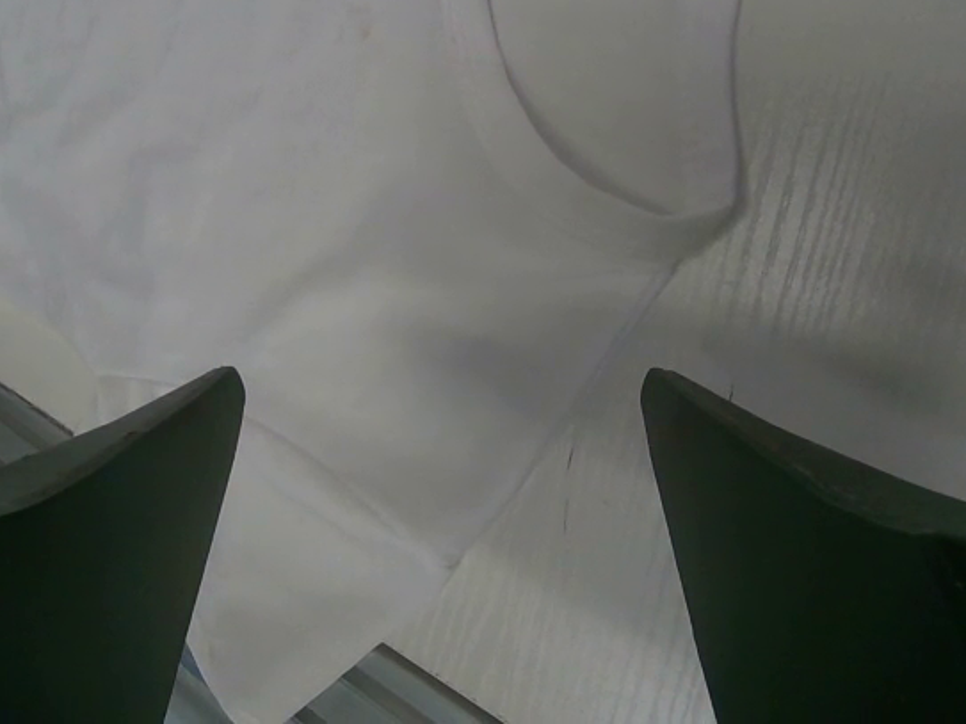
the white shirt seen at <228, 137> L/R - left
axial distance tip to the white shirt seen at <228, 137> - 133 millimetres
